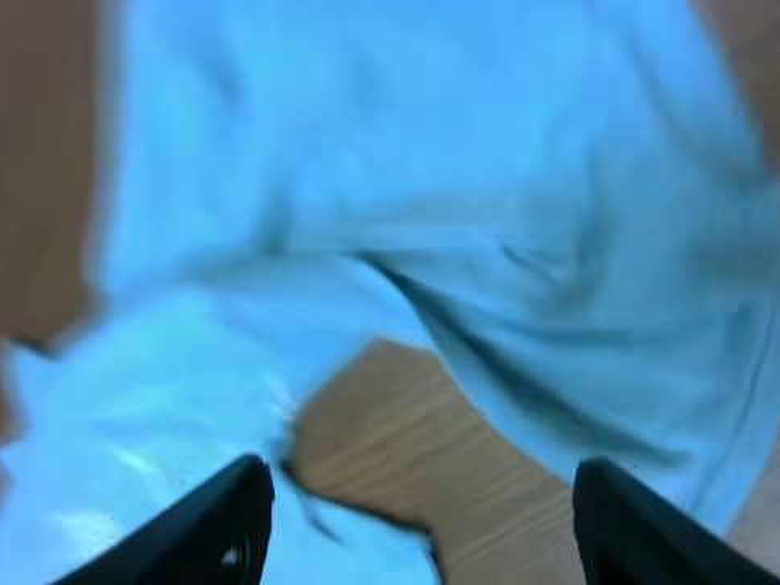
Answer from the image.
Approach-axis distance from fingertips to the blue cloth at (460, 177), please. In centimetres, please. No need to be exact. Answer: 14 cm
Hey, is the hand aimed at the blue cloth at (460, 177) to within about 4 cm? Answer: Yes
